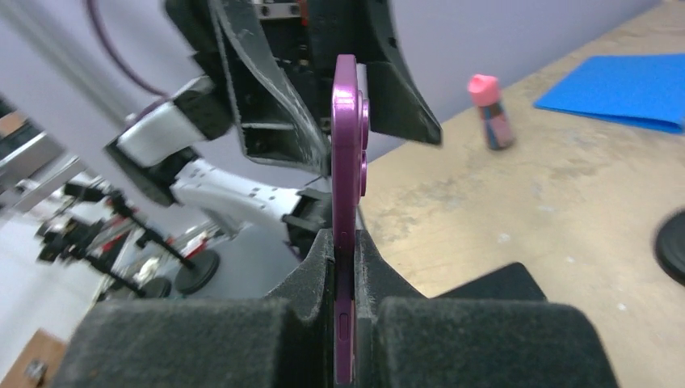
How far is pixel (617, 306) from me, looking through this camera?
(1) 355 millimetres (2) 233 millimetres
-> (1) 355 millimetres
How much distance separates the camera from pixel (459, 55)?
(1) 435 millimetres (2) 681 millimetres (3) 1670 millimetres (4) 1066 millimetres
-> (2) 681 millimetres
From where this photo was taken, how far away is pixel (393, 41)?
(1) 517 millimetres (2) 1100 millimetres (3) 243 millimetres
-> (3) 243 millimetres
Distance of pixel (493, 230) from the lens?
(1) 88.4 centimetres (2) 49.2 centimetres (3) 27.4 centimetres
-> (2) 49.2 centimetres
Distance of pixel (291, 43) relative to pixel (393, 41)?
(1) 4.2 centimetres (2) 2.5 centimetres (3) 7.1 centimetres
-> (3) 7.1 centimetres
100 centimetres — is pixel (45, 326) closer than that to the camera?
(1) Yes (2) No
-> (2) No
